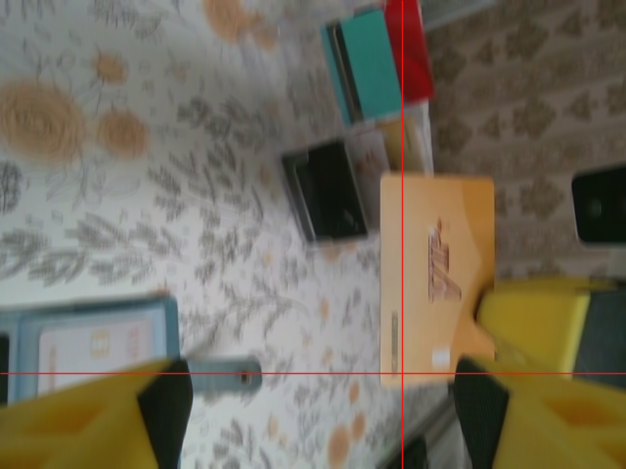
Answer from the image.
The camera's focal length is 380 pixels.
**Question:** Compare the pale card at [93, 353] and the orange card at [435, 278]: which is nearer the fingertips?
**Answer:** The orange card

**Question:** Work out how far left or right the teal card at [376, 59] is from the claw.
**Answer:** 48 mm right

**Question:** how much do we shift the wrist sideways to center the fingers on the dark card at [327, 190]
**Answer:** 7 mm right

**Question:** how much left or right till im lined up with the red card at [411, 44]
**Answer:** 79 mm right

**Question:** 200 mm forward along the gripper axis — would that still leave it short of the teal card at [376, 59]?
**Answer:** Yes

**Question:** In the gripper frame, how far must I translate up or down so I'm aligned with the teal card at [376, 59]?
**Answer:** 66 mm up

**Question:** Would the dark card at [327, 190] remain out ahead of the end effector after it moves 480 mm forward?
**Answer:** No

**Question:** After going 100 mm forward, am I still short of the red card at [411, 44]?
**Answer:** Yes

